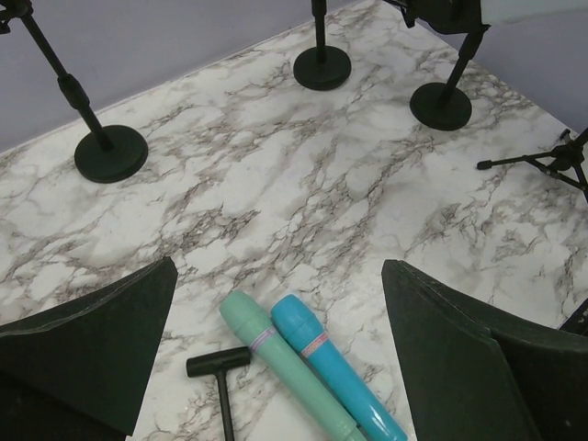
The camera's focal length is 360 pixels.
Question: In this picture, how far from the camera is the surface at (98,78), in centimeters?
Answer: 59 cm.

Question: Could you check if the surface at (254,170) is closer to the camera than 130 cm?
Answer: yes

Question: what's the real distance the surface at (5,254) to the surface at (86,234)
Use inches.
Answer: Just about 4 in.

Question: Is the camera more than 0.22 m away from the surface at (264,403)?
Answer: yes

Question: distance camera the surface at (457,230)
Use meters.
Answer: Looks like 0.53 m.

